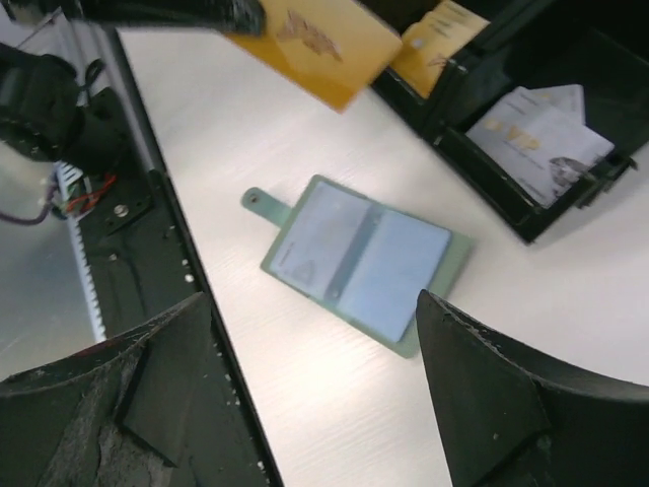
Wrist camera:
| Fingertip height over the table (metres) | 0.19 |
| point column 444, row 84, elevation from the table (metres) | 0.07 |
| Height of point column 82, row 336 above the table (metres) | 0.00 |
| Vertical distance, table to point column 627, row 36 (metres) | 0.02 |
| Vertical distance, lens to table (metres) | 0.33 |
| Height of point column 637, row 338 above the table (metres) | 0.00 |
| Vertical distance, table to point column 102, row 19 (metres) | 0.22 |
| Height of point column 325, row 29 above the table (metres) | 0.18 |
